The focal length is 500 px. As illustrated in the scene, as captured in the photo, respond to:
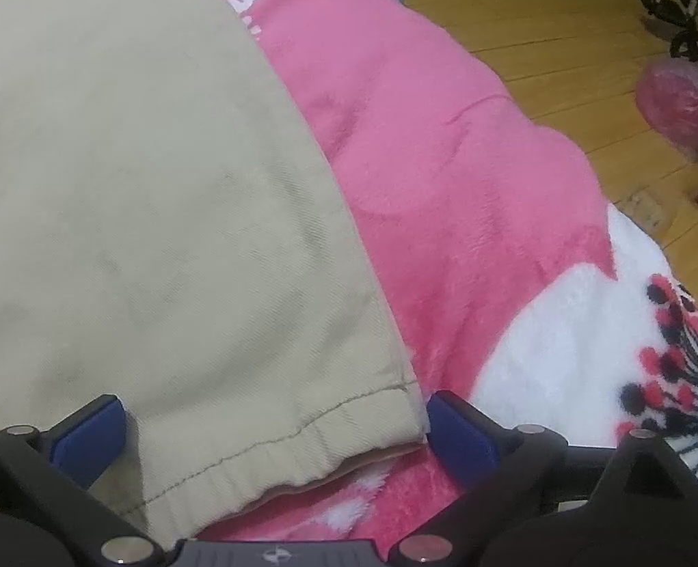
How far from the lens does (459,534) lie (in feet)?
0.214

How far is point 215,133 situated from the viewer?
0.195 metres

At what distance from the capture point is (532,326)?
0.164 meters

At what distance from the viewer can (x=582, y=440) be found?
0.142 meters

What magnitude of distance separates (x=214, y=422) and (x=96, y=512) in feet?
0.248

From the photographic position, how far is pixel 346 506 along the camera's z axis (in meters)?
0.131

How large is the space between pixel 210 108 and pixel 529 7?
154.2 centimetres

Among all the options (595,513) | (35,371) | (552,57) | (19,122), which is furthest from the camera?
(552,57)

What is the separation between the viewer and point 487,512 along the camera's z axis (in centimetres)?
7.1

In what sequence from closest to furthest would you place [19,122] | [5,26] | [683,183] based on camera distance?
[19,122] < [5,26] < [683,183]

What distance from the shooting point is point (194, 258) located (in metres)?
0.167

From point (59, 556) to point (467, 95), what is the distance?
240 millimetres

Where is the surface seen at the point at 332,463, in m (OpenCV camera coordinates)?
(-0.004, 0.049, 0.132)

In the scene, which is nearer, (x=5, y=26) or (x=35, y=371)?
(x=35, y=371)

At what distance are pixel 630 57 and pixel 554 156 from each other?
1.466 m

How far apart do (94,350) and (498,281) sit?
0.137m

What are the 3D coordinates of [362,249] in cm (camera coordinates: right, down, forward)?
(0.5, -1.1, 16.7)

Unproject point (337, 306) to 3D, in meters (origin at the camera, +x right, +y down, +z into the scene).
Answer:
(-0.004, 0.007, 0.158)

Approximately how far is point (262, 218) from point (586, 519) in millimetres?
141

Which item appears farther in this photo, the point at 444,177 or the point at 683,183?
the point at 683,183

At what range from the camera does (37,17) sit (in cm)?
24.4

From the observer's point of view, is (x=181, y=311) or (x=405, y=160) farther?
(x=405, y=160)

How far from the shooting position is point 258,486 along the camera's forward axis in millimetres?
128
